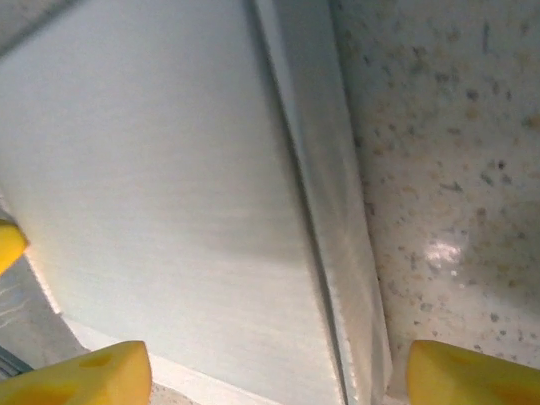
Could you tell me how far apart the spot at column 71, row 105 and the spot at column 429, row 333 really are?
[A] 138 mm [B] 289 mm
[A]

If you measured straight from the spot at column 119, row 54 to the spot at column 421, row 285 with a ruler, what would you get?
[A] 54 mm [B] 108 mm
[B]

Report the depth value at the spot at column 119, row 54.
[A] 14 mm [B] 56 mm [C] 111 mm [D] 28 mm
[C]

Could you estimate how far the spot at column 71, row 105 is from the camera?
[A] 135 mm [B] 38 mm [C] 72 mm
[A]

